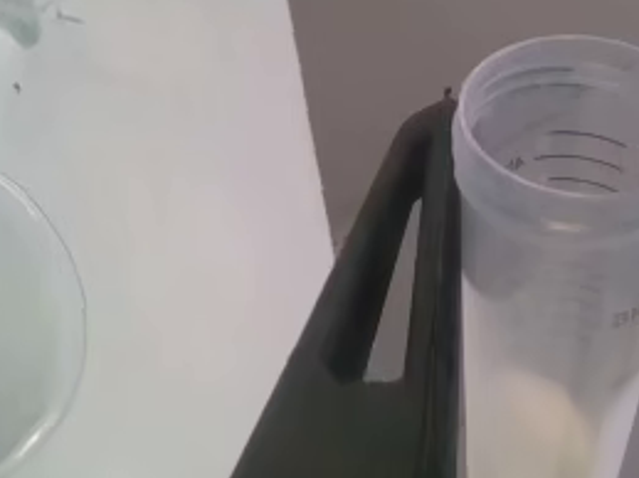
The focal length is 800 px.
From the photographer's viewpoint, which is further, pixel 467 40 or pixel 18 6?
pixel 467 40

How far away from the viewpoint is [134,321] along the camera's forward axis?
1.109 ft

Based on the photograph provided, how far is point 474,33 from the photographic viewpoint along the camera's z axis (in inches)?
46.38

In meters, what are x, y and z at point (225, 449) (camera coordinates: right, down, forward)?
(-0.035, 0.084, 0.346)

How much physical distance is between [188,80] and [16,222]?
6.80 inches

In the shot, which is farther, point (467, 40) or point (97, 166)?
point (467, 40)

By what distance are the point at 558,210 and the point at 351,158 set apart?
1.262 metres

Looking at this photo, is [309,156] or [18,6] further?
[309,156]

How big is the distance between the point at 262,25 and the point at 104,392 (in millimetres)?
235

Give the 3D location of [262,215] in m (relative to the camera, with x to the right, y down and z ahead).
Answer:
(-0.026, -0.012, 0.412)

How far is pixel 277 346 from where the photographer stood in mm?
388

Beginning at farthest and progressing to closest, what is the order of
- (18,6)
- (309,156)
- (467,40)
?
(467,40), (309,156), (18,6)

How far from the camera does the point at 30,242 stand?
244 mm

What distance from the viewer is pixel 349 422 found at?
7.8 centimetres

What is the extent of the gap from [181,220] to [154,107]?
0.182 feet

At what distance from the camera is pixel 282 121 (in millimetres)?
449

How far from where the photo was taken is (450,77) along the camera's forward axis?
1.220m

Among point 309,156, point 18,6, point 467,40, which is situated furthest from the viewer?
point 467,40

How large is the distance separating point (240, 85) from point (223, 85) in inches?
0.49

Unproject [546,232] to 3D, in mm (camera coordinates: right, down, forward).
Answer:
(29, -1, 100)

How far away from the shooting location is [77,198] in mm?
340

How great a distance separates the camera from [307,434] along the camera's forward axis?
0.077m
